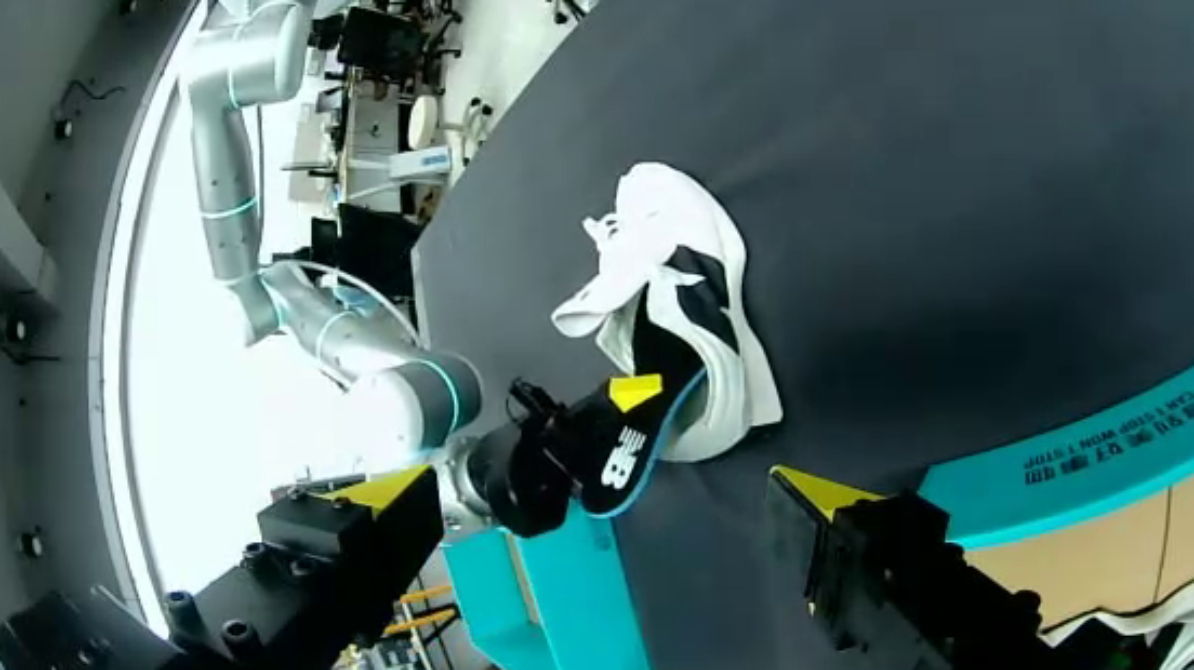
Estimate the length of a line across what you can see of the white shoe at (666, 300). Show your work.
Real size ≈ 23.7 cm
Endpoints: (602, 221), (766, 422)
Size in pixels = sqrt((766 - 602)^2 + (422 - 221)^2) = 259 px
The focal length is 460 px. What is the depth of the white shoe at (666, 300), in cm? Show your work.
Depth = focal length * real size / size in pixels = 460 * 23.7 / 259 = 42.1 cm
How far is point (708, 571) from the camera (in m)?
0.436
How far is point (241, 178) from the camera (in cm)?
41.8
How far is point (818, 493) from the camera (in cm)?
8.0
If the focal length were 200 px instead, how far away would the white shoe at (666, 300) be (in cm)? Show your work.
Depth = focal length * real size / size in pixels = 200 * 23.7 / 259 = 18.3 cm
